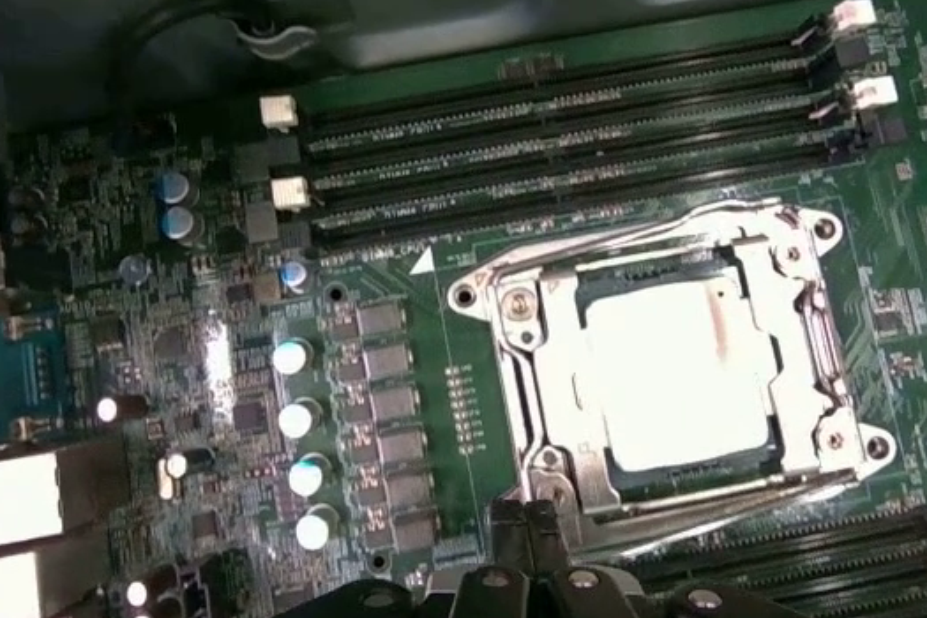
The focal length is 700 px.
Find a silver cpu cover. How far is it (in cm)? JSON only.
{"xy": [666, 346], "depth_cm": 16.8}
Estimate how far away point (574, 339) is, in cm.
16.9
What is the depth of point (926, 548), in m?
0.166
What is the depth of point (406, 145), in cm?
18.0
